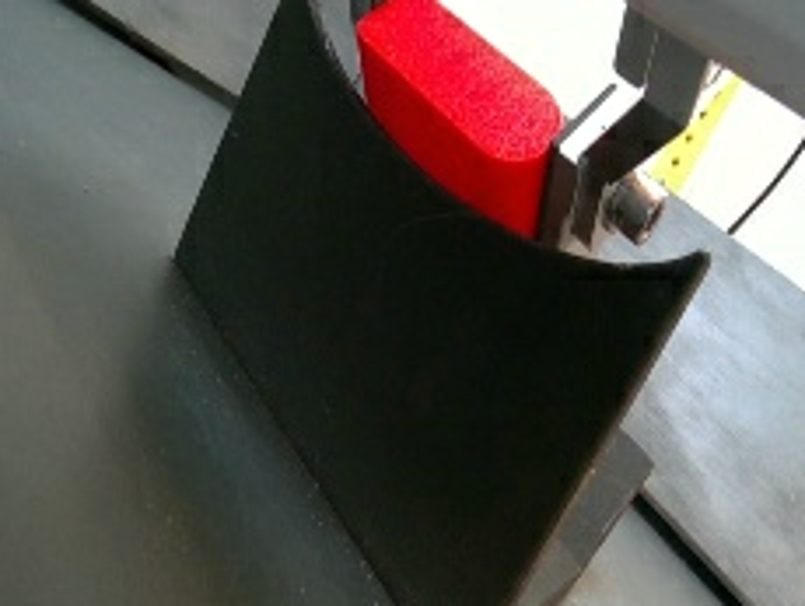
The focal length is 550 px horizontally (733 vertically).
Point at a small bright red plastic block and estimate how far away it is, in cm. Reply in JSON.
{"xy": [456, 103], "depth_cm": 11.3}
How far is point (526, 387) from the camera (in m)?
0.103
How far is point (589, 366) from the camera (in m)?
0.097
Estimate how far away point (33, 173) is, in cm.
14.1
